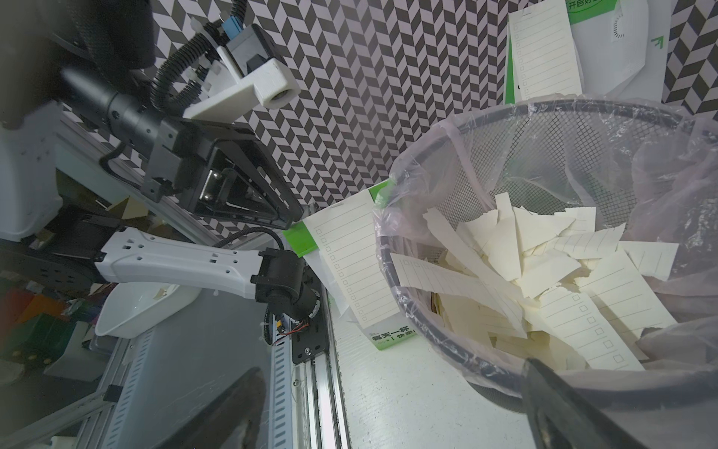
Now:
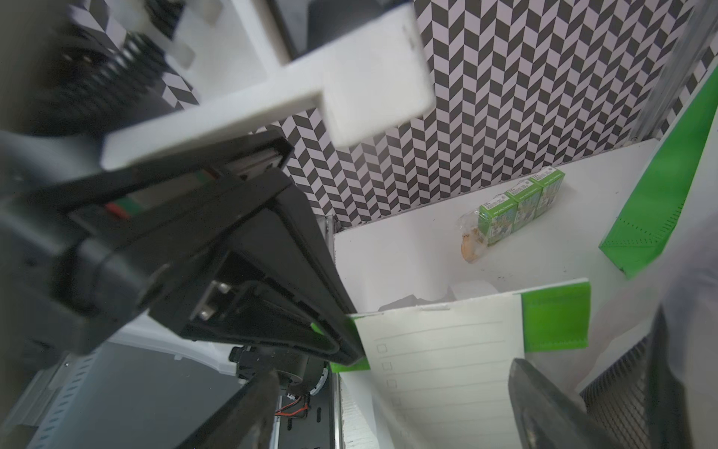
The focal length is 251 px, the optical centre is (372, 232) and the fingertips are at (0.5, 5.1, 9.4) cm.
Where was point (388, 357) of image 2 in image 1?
[323, 235]
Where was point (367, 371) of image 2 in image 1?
[316, 249]
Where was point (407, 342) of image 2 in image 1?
[329, 225]
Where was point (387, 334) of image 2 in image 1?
[319, 223]
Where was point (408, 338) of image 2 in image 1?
[329, 223]
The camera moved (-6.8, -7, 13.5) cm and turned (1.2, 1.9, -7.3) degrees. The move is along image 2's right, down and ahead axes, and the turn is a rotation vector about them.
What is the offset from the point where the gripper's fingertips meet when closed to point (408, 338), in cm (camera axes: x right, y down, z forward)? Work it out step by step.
Same point in image 1: (329, 223)
Lens distortion: small, but non-square pixels can throw off triangulation
Depth by eye ≈ 12.2 cm
Right of the camera ≈ 1.8 cm
Down from the camera ≈ 4.8 cm
Offset = (right, down, depth) - fingertips = (1.8, 4.8, 12.2) - (0.5, 5.1, 9.4) = (1.3, -0.3, 2.8) cm
Would closing now pinch that exact spot? no
